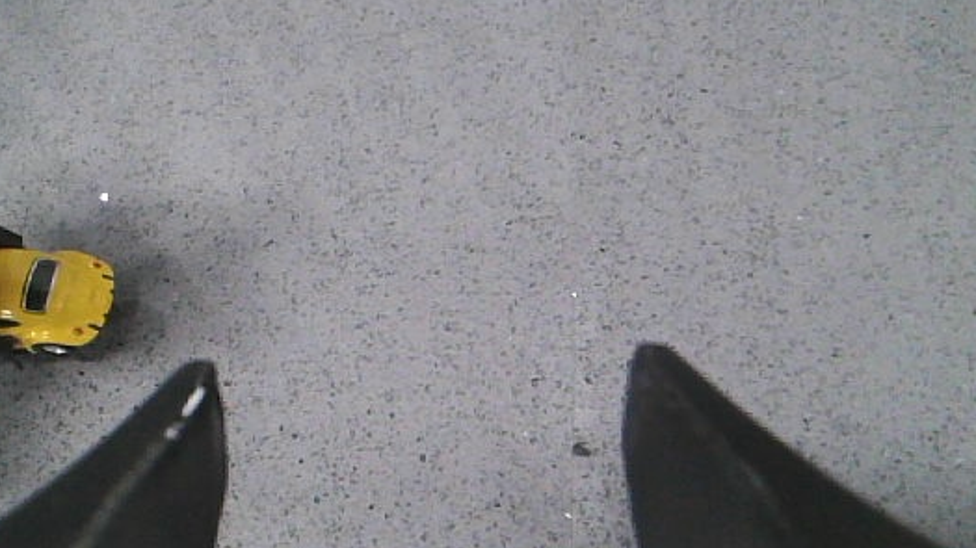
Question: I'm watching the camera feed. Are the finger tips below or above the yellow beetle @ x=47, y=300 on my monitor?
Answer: below

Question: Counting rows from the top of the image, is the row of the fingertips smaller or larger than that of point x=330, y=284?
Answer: larger

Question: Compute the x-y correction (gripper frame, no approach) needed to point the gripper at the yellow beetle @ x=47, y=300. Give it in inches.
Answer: 6.4 left, 4.7 down

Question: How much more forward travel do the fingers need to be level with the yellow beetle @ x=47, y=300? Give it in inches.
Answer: 10.0

